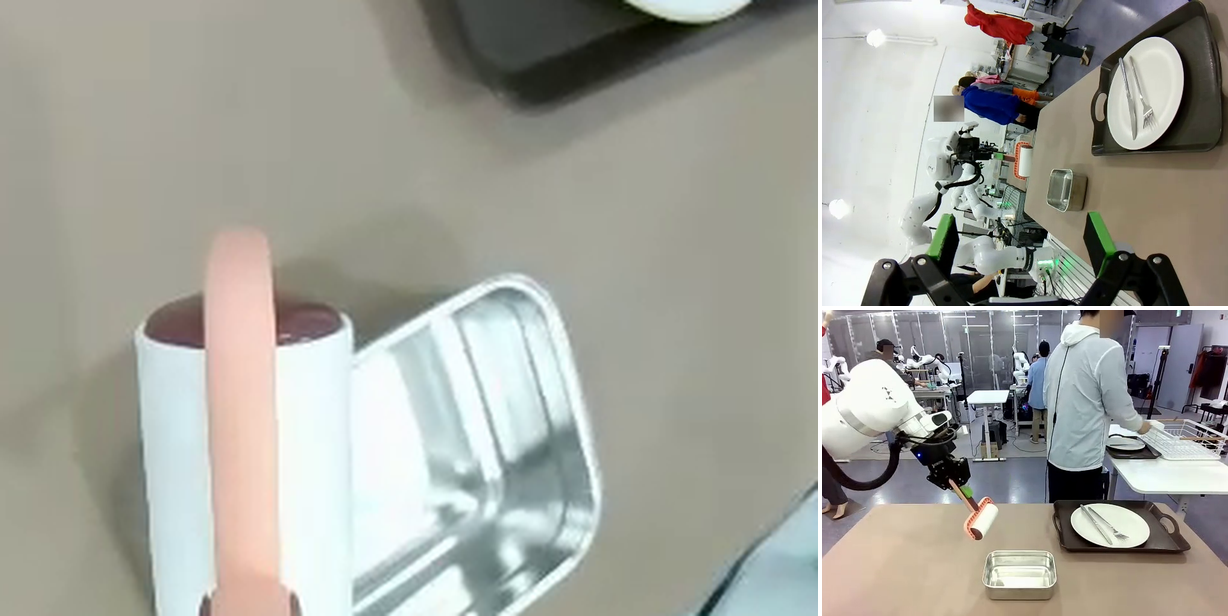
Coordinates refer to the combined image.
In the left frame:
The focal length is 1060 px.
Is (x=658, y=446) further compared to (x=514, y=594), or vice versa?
(x=658, y=446)

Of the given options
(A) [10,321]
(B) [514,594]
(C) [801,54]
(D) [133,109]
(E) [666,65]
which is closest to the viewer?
(A) [10,321]

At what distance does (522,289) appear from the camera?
1.317 ft

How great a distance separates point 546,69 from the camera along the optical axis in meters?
0.47

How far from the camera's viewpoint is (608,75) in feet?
1.61

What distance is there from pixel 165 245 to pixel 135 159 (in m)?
0.03

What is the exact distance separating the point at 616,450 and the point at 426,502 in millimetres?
122

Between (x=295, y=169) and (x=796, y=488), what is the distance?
0.39 meters

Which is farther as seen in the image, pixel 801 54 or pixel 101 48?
pixel 801 54

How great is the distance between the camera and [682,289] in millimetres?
547

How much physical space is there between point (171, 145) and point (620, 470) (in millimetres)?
279

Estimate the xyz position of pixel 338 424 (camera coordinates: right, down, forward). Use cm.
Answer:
(-1.4, 2.2, 20.6)

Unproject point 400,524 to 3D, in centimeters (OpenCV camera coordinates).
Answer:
(-0.3, 8.9, 43.9)

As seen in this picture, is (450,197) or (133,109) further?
(450,197)

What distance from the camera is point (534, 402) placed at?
437 mm

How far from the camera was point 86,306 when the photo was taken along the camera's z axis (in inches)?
14.06

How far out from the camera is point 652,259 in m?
0.53

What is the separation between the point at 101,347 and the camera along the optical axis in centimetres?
36.1

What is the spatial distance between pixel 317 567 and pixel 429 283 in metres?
0.25

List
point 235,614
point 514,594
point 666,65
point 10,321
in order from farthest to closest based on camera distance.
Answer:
point 666,65
point 514,594
point 10,321
point 235,614

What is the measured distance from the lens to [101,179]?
36.0 centimetres

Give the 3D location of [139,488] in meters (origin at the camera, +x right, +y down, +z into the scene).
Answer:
(-0.096, 0.064, 0.370)
